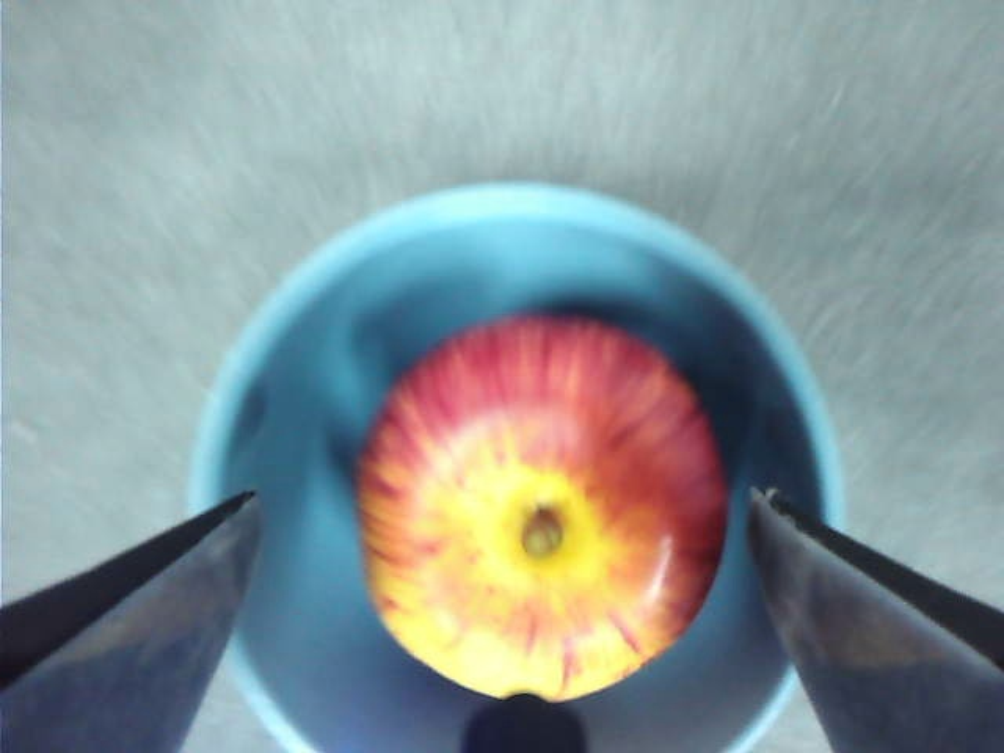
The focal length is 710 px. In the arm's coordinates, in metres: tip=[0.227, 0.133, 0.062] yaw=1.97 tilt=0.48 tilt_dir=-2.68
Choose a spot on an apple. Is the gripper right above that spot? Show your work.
Apple: pixel (542, 505)
Where the gripper would land: (513, 510)
Error right in the image: about 0.005 m
Error up in the image: about 0.001 m
Image right, in the arm's axes = (cos(yaw), sin(yaw)) = (cos(1.97), sin(1.97)) = (-0.389, 0.921)
Image up, in the arm's axes = (-sin(yaw), cos(yaw)) = (-0.921, -0.389)
Move = error right * image right + error up * image up = 0.005 * (-0.389, 0.921) + 0.001 * (-0.921, -0.389) = (-0.003, 0.004) m
Goal = tip + move = (0.227, 0.133) + (-0.003, 0.004) = (0.224, 0.137) m
Distance to move = sqrt((-0.003)^2 + 0.004^2) = 0.005 m
Lined up (within 0.02 m)? 0.005 < 0.02, so yes
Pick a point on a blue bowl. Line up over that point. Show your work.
Blue bowl: pixel (298, 330)
Where the gripper would land: (513, 510)
Error right in the image: about -0.044 m
Error up in the image: about 0.035 m
Image right, in the arm's axes = (cos(yaw), sin(yaw)) = (cos(1.97), sin(1.97)) = (-0.389, 0.921)
Image up, in the arm's axes = (-sin(yaw), cos(yaw)) = (-0.921, -0.389)
Move = error right * image right + error up * image up = -0.044 * (-0.389, 0.921) + 0.035 * (-0.921, -0.389) = (-0.015, -0.054) m
Goal = tip + move = (0.227, 0.133) + (-0.015, -0.054) = (0.212, 0.079) m
Distance to move = sqrt((-0.015)^2 + (-0.054)^2) = 0.056 m
Lined up before moving (within 0.02 m)? 0.056 >= 0.02, so no
